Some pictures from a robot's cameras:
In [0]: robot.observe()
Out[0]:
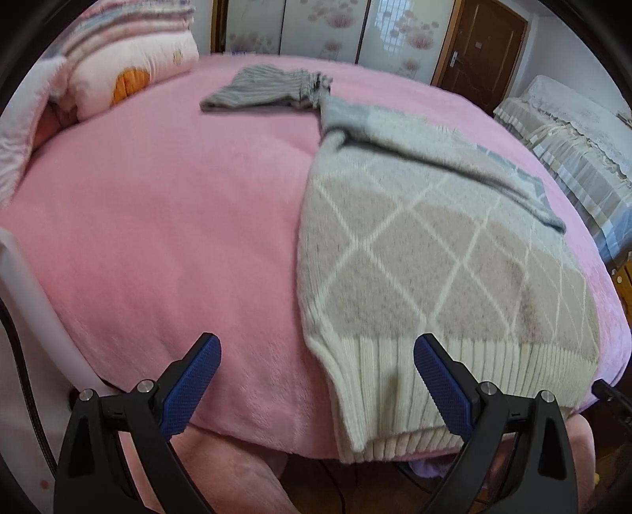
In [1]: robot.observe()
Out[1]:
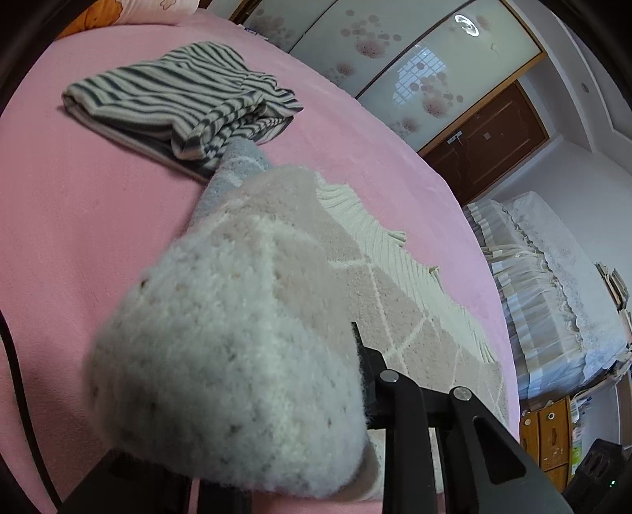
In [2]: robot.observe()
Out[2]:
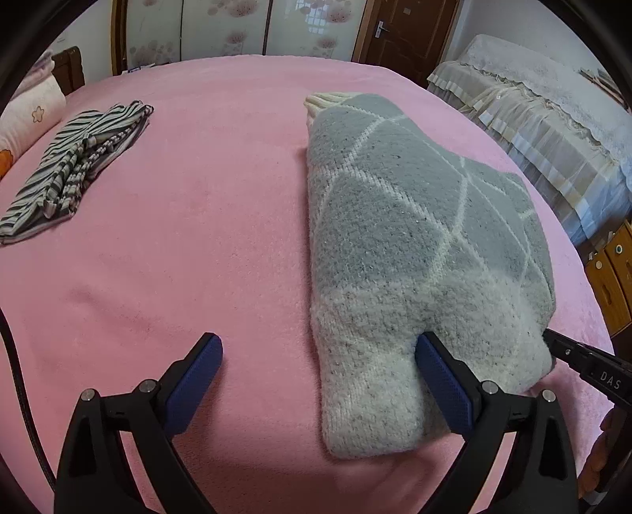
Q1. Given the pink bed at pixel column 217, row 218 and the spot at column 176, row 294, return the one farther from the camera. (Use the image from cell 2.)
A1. the pink bed at pixel column 217, row 218

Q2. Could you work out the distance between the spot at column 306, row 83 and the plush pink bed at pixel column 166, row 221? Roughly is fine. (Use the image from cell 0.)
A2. 0.35 m

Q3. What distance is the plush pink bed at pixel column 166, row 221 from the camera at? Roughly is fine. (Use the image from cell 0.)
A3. 0.16 m

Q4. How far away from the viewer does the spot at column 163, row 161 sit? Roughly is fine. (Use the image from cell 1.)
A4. 0.15 m

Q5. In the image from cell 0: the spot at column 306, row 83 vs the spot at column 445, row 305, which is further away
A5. the spot at column 306, row 83

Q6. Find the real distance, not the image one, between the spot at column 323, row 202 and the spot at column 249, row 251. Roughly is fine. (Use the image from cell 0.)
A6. 0.07 m

